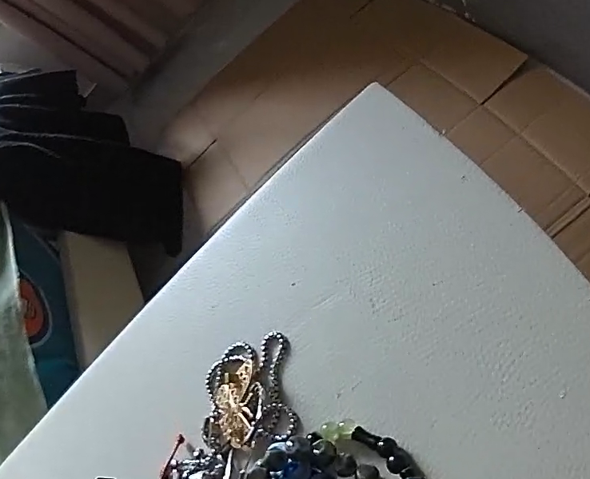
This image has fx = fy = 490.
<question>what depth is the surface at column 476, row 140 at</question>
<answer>Close to 734 mm.</answer>
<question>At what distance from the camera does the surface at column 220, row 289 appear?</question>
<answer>Roughly 257 mm from the viewpoint.</answer>
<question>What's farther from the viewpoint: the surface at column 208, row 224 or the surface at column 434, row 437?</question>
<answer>The surface at column 208, row 224, by depth.</answer>
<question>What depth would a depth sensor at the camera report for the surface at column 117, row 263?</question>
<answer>891 mm.</answer>
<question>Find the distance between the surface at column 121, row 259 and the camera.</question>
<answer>909 mm or so.</answer>
